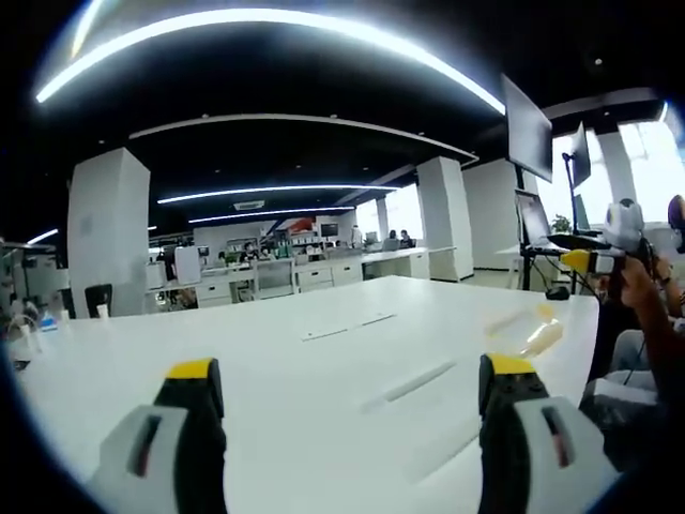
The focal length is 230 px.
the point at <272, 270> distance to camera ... 2.27m
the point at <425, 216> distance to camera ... 4.69m
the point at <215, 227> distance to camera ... 5.16m
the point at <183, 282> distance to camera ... 1.99m
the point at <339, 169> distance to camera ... 4.69m
